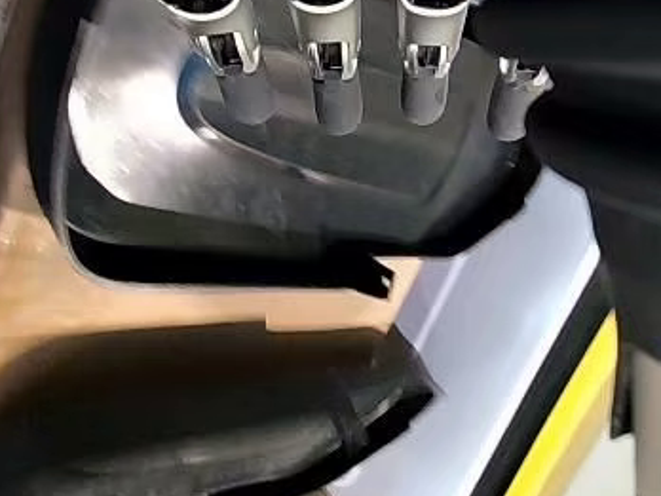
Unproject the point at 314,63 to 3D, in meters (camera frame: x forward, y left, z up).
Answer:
(0.164, 0.004, 0.051)

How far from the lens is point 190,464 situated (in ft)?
1.034

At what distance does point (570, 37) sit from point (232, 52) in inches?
4.20

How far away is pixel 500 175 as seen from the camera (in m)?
0.430

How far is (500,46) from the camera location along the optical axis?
0.067 meters

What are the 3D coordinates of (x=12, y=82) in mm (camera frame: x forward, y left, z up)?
(226, 115, 60)

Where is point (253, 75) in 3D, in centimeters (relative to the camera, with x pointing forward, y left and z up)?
(16.0, 2.0, 4.6)

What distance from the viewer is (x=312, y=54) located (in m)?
0.160

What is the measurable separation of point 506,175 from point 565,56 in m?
0.391

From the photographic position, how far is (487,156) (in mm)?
409

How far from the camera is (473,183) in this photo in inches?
16.27

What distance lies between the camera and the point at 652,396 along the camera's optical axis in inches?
2.67

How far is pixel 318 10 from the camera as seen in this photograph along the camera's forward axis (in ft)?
0.461

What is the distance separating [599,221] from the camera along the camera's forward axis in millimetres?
66
